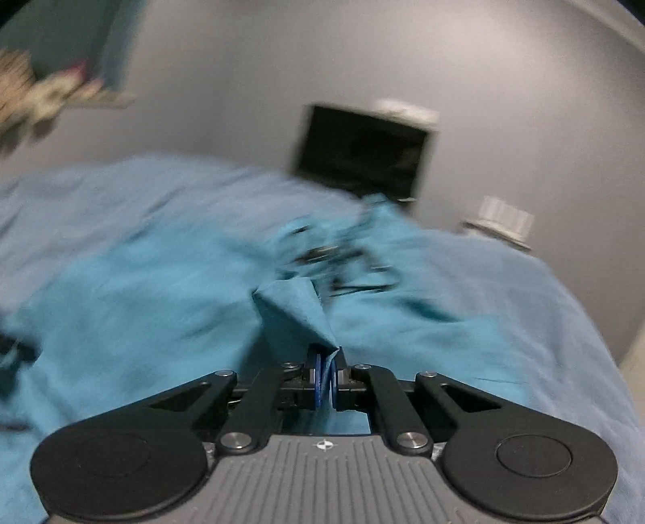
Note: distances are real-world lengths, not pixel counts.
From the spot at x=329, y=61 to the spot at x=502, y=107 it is 1.13 m.
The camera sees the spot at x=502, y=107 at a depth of 1.31 m.
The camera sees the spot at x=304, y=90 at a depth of 1.72 m.
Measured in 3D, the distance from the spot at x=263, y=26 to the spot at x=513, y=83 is 1.79 m.
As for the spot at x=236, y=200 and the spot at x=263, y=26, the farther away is the spot at x=263, y=26.
